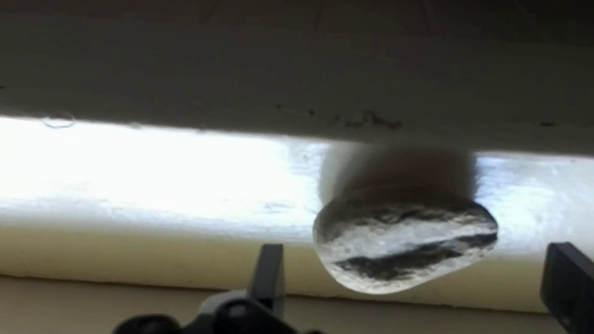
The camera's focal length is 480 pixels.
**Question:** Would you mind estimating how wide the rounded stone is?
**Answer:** 3 centimeters

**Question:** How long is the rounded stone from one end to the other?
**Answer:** 6 centimeters

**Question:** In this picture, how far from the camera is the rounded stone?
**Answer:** 15 centimeters

